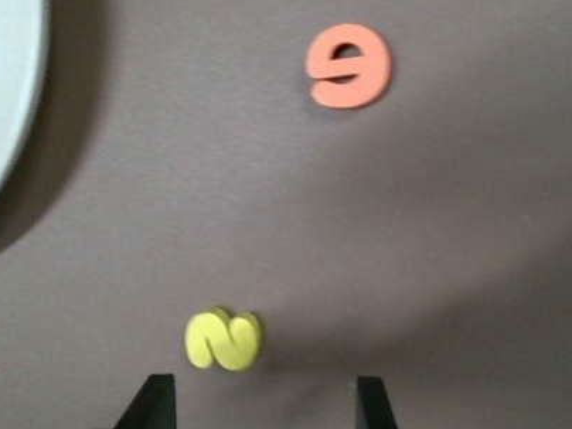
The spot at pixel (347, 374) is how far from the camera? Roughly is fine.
~19 centimeters.
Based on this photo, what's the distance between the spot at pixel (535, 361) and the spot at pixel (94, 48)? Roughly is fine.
~19 centimeters.
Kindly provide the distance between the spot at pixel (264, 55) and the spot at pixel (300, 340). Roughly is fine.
~10 centimeters.
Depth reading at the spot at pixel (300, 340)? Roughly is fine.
~19 centimeters.
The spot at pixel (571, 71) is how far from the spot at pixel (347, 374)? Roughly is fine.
~12 centimeters.
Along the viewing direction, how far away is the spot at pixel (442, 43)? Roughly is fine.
~17 centimeters.
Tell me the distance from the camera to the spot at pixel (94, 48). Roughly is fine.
~19 centimeters.
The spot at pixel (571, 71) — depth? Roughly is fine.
~17 centimeters.
